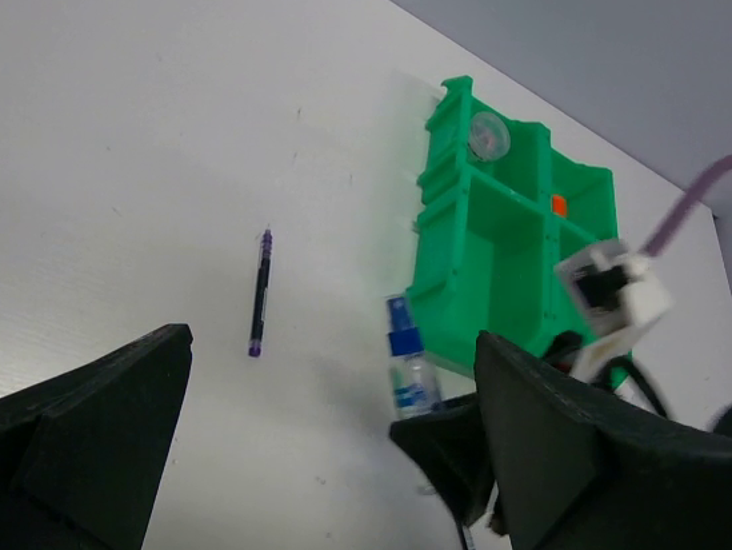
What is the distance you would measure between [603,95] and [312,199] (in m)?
0.528

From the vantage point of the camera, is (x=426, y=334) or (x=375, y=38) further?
(x=375, y=38)

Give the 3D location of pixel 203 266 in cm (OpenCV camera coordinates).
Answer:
(-13.4, -0.7, 42.8)

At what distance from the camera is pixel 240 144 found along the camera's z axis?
491mm

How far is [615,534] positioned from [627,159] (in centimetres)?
92.9

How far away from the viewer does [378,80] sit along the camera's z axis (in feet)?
2.048

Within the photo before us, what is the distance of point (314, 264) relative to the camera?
48.4 centimetres

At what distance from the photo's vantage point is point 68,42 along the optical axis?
17.24 inches

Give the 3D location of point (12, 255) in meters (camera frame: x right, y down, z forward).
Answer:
(-0.248, -0.014, 0.357)

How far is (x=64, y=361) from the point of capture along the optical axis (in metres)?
0.350

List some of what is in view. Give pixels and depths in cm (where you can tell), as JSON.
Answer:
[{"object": "round grey disc", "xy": [490, 134], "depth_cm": 60.9}, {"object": "white bench", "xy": [84, 156], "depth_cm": 40.9}, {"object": "thin black pen", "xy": [260, 293], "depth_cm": 43.8}, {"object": "small clear blue-capped bottle", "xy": [410, 373]}, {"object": "green tray", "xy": [458, 277], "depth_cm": 46.3}]

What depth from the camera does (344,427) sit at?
0.440 m

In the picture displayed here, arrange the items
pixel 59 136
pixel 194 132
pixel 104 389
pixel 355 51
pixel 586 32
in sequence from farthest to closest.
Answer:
1. pixel 586 32
2. pixel 355 51
3. pixel 194 132
4. pixel 59 136
5. pixel 104 389

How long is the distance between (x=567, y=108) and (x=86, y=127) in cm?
68.4

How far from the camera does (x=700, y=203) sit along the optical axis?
38.07 inches

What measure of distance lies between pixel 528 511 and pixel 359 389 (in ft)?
1.197

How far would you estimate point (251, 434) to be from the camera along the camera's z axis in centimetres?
39.8

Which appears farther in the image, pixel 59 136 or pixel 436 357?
pixel 436 357
